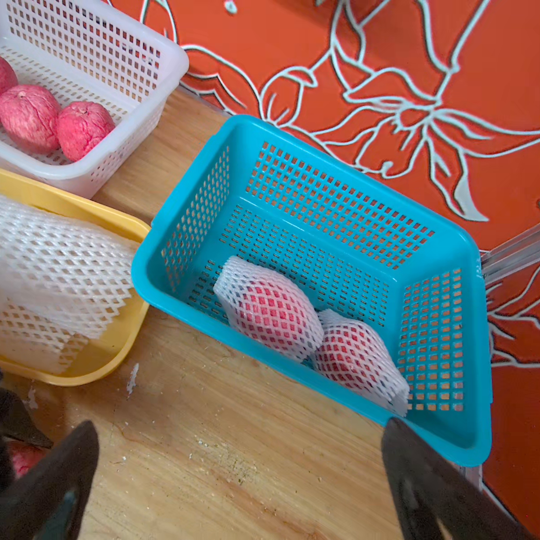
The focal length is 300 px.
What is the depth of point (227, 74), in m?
0.520
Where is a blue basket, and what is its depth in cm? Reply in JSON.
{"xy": [264, 201], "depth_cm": 44.6}
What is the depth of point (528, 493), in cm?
35.1
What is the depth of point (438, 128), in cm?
44.0
